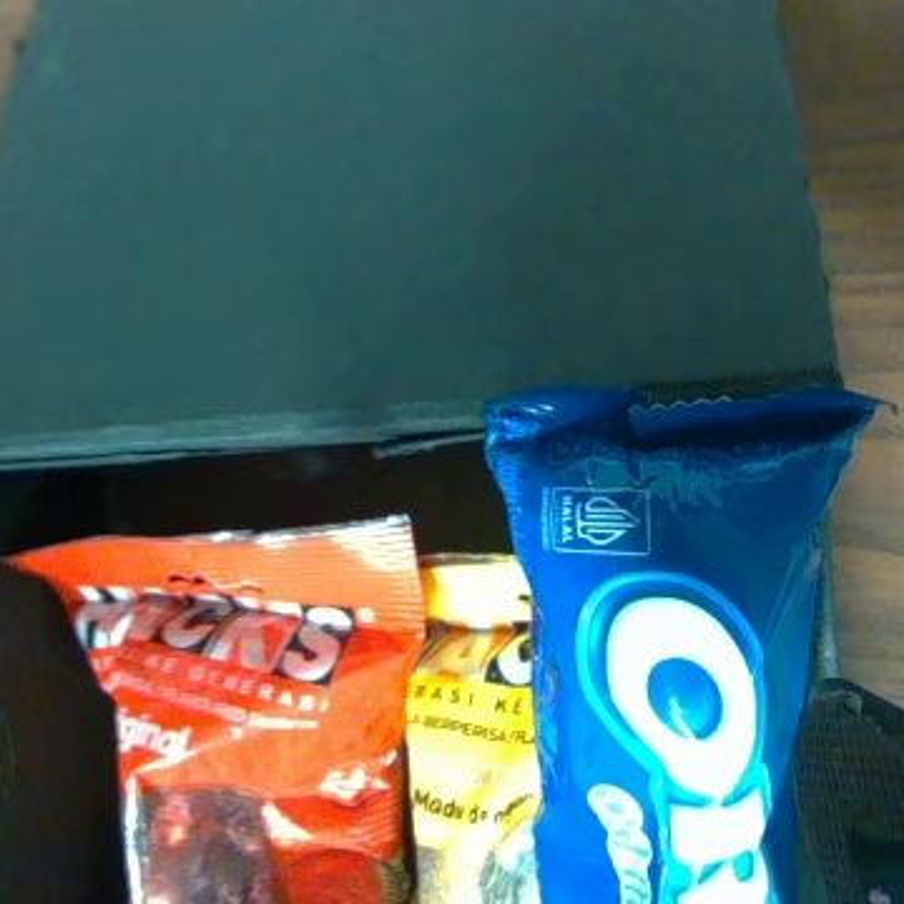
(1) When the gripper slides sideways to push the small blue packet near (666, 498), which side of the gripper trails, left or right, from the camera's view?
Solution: left
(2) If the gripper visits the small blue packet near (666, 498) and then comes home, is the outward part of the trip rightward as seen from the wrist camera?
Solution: yes
